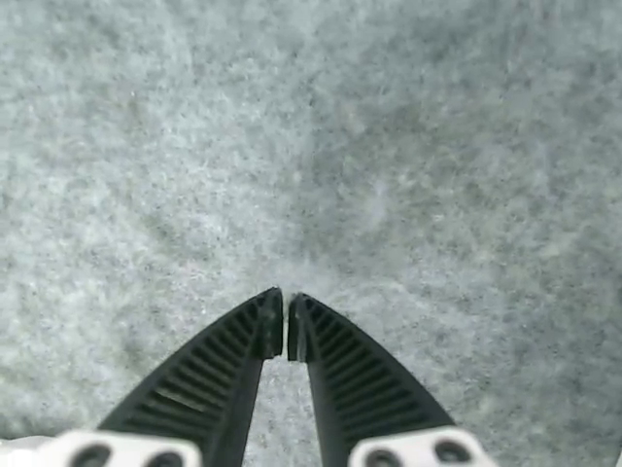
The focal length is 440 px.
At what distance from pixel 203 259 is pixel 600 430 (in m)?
0.147

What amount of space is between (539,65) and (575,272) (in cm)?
6.4

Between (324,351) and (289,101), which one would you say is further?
(289,101)

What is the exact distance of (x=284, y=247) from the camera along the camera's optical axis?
0.455ft

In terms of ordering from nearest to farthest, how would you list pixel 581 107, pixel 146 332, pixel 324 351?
pixel 324 351 → pixel 581 107 → pixel 146 332

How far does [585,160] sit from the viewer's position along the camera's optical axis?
0.424 feet

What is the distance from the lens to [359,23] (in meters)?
0.123

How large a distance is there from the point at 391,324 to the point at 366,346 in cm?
4.1

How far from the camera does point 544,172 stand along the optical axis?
5.13 inches

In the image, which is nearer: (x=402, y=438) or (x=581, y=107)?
(x=402, y=438)

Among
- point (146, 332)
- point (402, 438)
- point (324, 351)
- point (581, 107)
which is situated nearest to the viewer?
point (402, 438)

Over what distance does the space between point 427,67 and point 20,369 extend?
0.167 metres

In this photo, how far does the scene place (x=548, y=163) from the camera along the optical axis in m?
0.130

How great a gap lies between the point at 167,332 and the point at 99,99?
0.250ft

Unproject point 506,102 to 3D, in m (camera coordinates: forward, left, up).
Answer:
(0.126, -0.053, 0.038)

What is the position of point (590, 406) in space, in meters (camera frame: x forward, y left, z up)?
(0.149, -0.092, -0.058)

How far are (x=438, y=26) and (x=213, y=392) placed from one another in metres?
0.110

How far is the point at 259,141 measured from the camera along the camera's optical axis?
0.132 meters

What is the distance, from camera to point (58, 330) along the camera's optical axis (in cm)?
14.8

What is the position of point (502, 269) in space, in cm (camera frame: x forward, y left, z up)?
(13.8, -5.7, -1.1)

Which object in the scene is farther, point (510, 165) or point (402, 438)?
point (510, 165)

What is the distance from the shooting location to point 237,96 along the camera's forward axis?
0.129m

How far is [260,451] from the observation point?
0.158 metres
